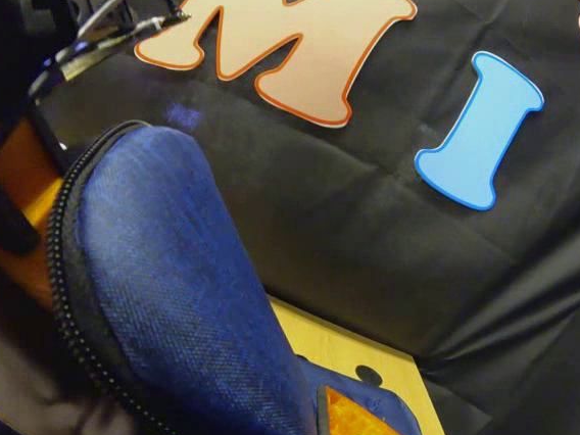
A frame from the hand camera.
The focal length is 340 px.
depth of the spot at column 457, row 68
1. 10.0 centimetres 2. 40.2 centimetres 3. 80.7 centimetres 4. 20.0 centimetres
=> 2.
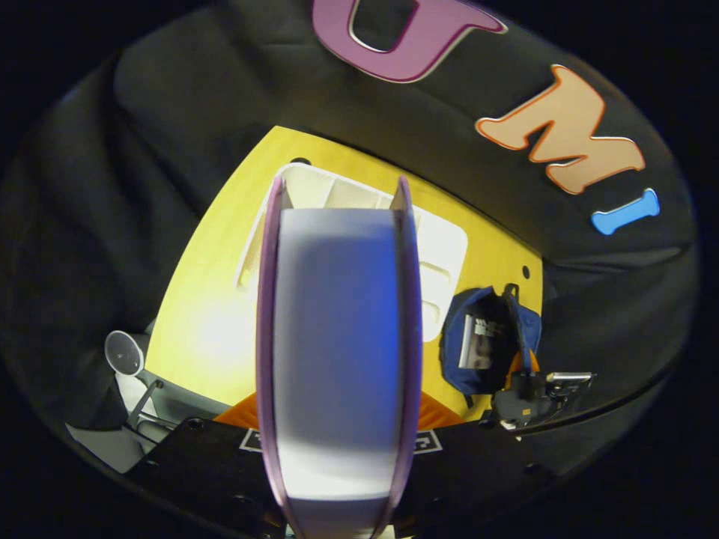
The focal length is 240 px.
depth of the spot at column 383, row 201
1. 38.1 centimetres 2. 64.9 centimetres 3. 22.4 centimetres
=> 1.
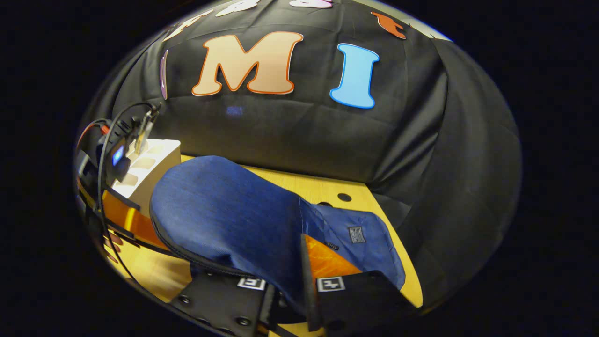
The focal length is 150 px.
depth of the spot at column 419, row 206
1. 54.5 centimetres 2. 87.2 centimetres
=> 1.
